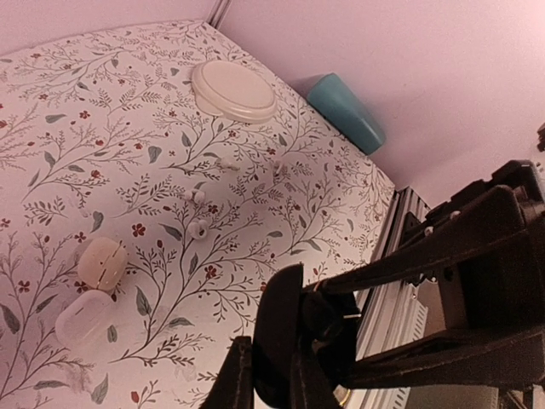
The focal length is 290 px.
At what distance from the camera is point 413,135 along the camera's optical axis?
654 mm

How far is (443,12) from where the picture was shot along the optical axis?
46.8 centimetres

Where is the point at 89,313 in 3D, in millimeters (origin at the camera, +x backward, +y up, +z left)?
(-211, -100, 160)

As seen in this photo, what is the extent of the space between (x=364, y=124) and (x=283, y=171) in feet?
0.950

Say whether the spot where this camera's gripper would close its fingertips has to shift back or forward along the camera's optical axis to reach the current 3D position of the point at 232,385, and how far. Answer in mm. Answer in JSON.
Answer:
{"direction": "back", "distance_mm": 29}

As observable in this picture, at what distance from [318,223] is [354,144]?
0.318m

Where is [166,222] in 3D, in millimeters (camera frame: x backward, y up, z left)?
(-330, -26, 123)

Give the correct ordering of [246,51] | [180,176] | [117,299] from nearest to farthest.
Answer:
[117,299] < [180,176] < [246,51]

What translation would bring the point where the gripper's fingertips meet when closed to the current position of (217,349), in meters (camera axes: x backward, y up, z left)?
(-0.181, -0.104, 0.056)

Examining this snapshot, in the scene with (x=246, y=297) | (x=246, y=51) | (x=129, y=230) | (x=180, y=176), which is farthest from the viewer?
(x=246, y=51)

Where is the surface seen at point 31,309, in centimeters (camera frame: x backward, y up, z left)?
(-19.8, -10.3, 22.7)

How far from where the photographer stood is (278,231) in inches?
16.16

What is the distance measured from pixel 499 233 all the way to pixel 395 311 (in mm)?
415

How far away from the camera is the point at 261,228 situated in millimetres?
398

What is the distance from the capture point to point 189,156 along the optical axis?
40.6 centimetres

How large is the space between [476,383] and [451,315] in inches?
2.13

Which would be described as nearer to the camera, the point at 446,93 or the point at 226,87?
the point at 226,87

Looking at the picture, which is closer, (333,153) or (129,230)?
(129,230)

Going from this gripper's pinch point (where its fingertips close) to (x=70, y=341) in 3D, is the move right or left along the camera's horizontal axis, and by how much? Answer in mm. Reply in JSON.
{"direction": "left", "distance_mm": 174}

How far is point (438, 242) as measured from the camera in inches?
3.44

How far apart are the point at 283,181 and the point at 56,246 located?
1.132 ft

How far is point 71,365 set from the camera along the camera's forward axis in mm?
193

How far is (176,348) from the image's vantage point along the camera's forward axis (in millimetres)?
255

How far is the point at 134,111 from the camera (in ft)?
1.309

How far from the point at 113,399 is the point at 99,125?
1.117ft

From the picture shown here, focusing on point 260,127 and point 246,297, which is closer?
point 246,297

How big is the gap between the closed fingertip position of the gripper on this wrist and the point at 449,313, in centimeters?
9.5
